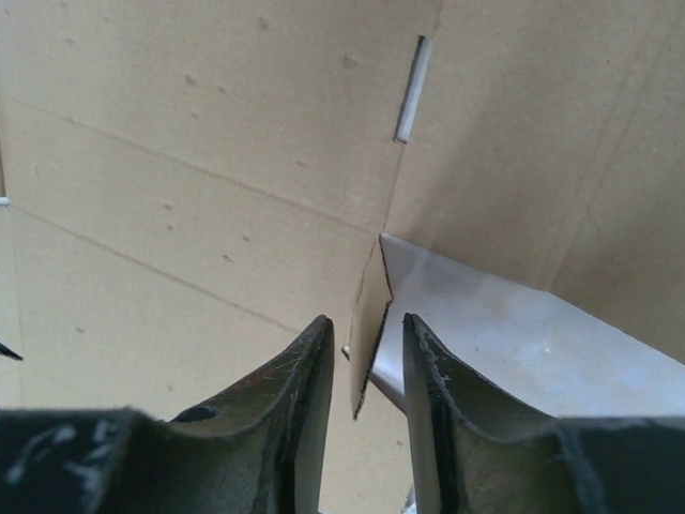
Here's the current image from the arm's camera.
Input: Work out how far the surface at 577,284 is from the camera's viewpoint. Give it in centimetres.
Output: 13 cm.
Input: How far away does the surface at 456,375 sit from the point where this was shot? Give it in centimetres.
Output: 9 cm.
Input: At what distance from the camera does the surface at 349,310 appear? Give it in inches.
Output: 7 in.
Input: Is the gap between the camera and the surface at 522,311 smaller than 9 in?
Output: Yes.
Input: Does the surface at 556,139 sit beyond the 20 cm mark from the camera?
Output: No.
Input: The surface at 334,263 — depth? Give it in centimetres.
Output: 17 cm.
